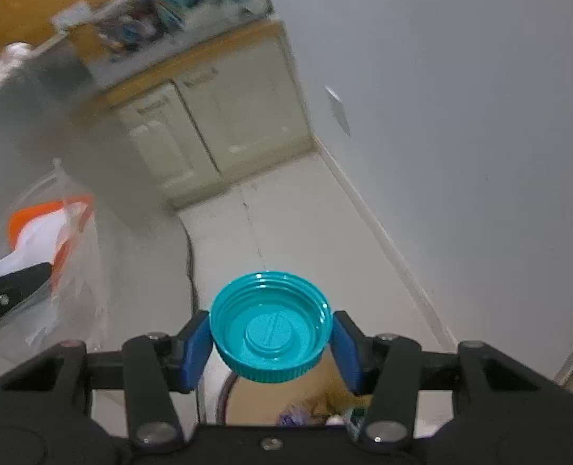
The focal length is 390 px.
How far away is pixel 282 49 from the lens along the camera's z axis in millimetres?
1126

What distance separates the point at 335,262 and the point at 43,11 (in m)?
1.583

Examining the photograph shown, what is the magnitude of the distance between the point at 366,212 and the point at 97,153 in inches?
27.59

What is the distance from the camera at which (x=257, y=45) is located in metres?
1.097

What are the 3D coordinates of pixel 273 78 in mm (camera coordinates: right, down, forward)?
(-38, -491, 1183)

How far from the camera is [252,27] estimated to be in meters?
1.059

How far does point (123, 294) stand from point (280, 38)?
2.841ft

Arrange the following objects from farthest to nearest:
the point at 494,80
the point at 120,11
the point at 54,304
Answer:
1. the point at 120,11
2. the point at 494,80
3. the point at 54,304

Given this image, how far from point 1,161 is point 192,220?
34.93 inches

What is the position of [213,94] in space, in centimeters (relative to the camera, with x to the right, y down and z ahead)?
(-22.6, -43.2, 116.1)

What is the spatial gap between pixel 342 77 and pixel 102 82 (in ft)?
2.557

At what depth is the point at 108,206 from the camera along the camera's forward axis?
0.790 meters

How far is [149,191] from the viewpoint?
1092 millimetres

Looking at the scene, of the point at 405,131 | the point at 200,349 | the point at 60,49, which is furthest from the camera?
the point at 60,49

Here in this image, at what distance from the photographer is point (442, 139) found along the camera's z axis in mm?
459

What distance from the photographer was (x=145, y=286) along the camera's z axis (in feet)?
2.682

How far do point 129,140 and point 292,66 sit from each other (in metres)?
0.557

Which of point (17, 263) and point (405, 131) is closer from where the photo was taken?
point (17, 263)

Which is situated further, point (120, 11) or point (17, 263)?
point (120, 11)

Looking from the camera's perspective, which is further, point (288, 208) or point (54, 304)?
point (288, 208)

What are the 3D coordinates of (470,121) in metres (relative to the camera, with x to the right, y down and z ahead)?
(0.195, -0.116, 0.371)

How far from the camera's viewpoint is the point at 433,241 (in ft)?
2.110

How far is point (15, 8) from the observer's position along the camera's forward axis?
1.193 metres
